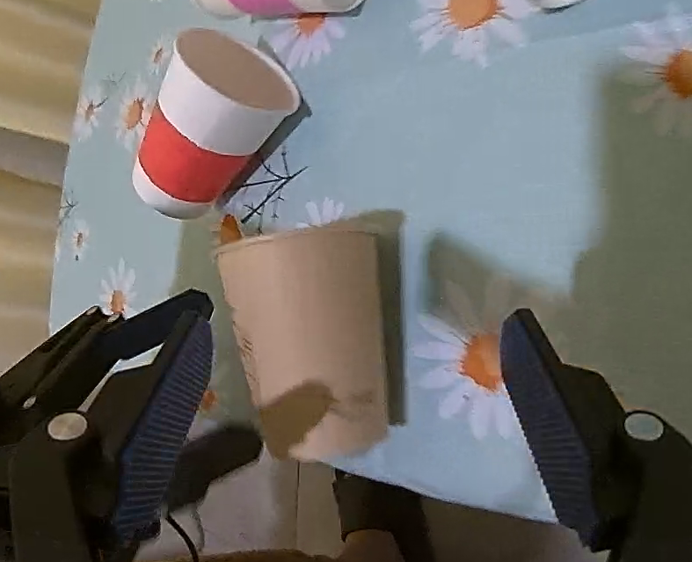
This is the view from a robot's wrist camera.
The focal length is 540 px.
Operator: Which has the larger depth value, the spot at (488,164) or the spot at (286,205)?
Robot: The spot at (286,205) is further away.
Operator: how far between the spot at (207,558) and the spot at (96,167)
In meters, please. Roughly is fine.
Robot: Around 0.41 m.
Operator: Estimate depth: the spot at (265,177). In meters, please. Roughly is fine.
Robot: 0.30 m from the camera.
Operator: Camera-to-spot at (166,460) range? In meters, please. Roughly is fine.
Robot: I'd say 0.09 m.
